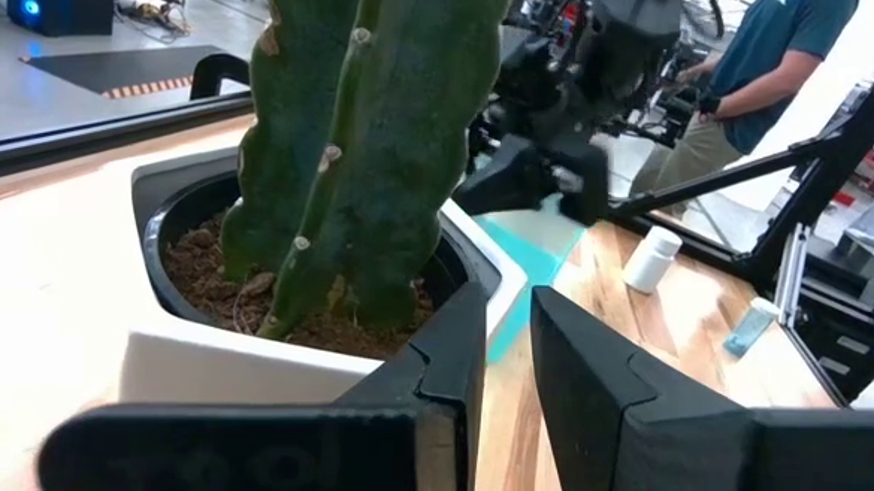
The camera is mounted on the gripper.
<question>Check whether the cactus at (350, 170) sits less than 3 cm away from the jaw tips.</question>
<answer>No.</answer>
